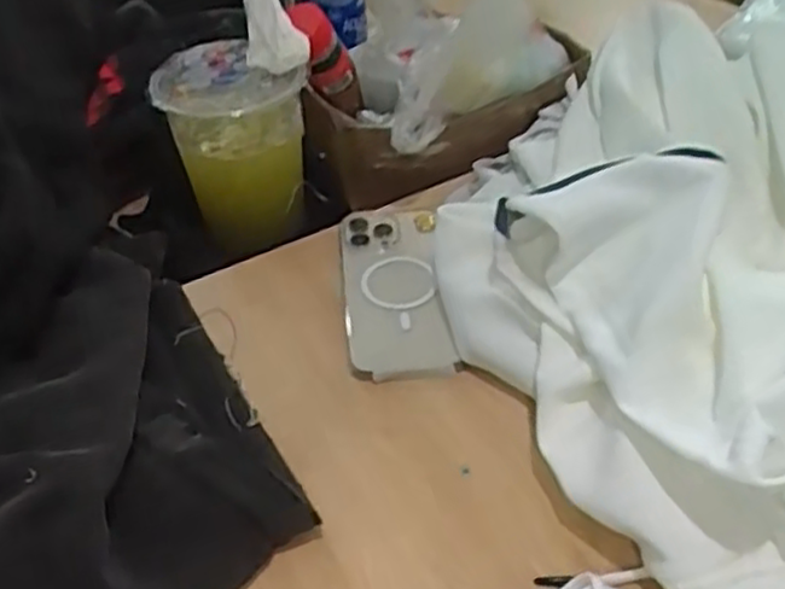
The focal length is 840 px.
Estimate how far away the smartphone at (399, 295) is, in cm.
59.1
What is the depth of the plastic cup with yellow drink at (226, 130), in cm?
68.4
